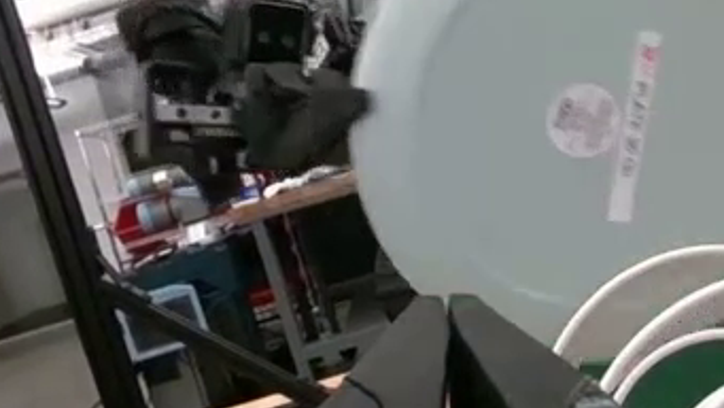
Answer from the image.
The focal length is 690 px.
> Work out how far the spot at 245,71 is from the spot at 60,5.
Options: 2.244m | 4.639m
4.639m
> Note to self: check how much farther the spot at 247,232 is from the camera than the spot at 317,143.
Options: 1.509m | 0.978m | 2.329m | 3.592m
2.329m
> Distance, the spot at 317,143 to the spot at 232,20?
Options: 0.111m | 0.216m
0.111m
